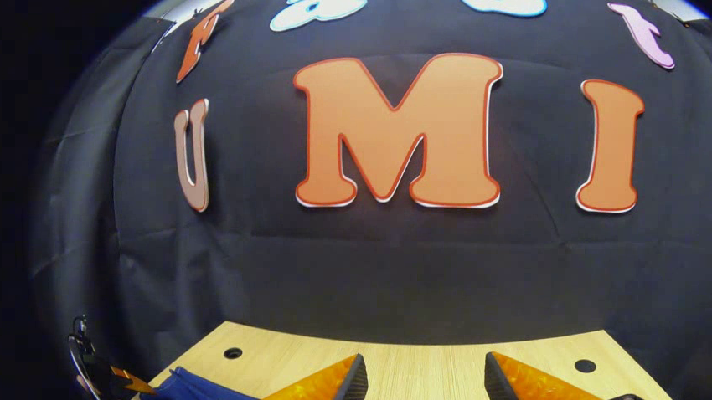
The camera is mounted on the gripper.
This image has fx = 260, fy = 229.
Input: From this vantage point, how far off is pixel x=540, y=201? In inches, please. A rough figure will do.
Output: 13
Input: Distance from camera: which is greater, pixel x=294, y=399 or pixel x=496, y=152?
Output: pixel x=496, y=152
Input: Camera-to-pixel x=485, y=191 range? In inches, please. A rough figure will do.
Output: 14
Input: Of the two, pixel x=300, y=394 and pixel x=500, y=97, which is closest to the camera?
Output: pixel x=300, y=394
